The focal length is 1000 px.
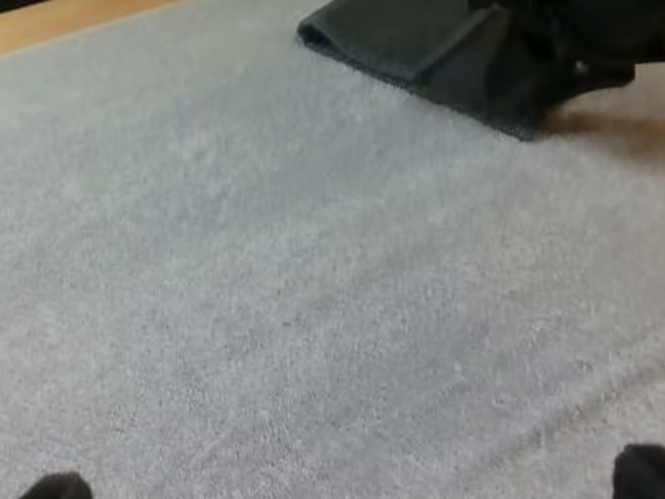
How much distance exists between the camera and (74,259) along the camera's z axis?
513 mm

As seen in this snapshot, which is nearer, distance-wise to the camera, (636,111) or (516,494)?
(516,494)

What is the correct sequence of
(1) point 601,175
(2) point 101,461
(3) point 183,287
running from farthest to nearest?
(1) point 601,175
(3) point 183,287
(2) point 101,461

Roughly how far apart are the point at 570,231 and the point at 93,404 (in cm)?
26.9

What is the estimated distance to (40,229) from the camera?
52.5 centimetres

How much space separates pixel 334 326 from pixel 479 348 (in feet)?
0.233

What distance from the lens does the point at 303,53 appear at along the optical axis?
0.649m

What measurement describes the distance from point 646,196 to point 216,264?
0.247m

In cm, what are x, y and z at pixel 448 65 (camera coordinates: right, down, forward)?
(7.4, -11.8, 63.8)

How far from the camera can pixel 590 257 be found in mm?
540

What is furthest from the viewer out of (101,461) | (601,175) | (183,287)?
(601,175)

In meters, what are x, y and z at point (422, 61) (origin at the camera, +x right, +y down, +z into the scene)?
(0.057, -0.119, 0.634)

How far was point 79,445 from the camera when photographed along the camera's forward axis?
44.0cm

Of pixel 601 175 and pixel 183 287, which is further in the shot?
pixel 601 175

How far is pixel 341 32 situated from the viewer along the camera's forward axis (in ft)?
2.136

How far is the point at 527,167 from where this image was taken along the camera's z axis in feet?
1.923

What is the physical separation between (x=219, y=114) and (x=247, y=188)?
6.7 centimetres

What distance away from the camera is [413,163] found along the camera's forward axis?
58.2 centimetres

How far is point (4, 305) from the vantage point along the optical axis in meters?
0.489

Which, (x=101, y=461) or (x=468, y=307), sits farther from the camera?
(x=468, y=307)

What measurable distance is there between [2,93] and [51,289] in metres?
0.164

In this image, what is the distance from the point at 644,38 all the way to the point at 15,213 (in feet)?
1.138

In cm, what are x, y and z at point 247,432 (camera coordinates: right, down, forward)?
(-3.8, 8.2, 45.1)
